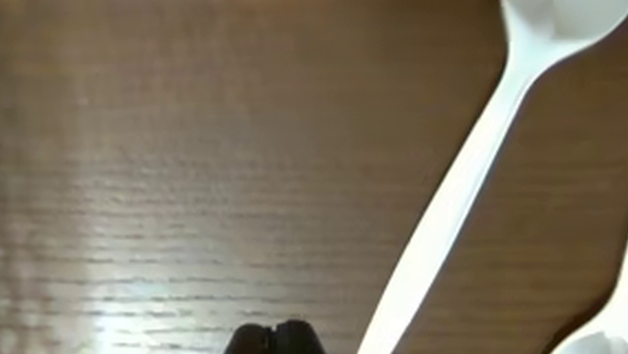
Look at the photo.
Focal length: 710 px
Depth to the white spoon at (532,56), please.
Roughly 20.5 cm.
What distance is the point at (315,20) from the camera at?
Its depth is about 20.3 cm.
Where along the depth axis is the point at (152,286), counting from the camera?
21.7 cm, roughly.
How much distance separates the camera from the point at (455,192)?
It's about 21.4 cm away.
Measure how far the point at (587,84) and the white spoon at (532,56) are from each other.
Somewhere around 1.8 cm.
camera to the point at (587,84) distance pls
Somewhere near 20.9 cm.
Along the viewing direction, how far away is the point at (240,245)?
Approximately 21.5 cm.
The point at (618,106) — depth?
Approximately 21.0 cm.
